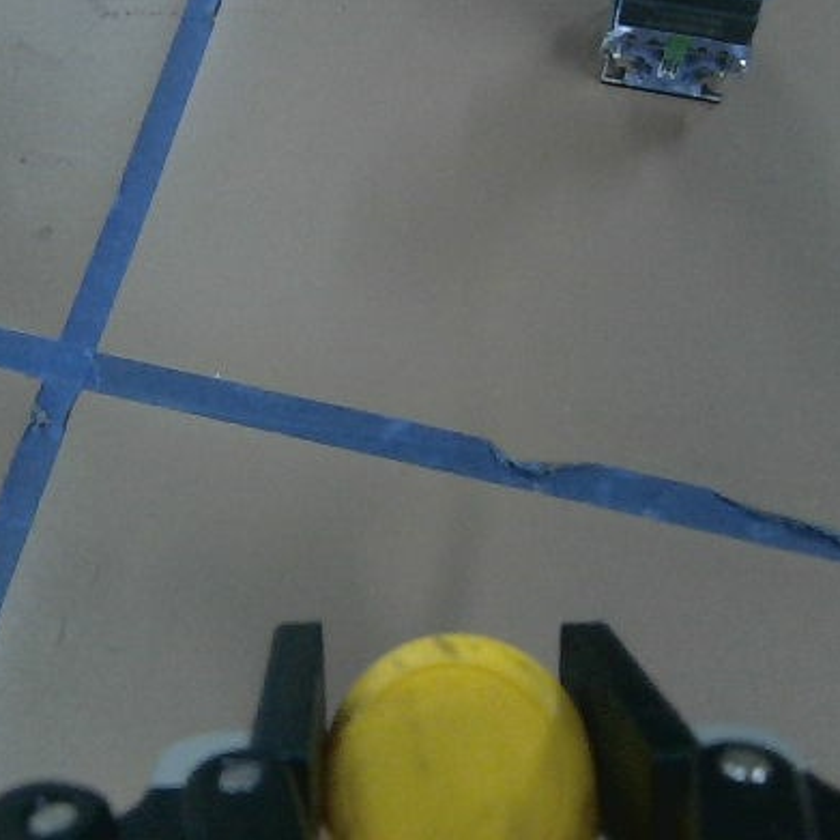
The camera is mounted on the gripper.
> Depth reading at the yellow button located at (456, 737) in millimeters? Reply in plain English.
134 mm.
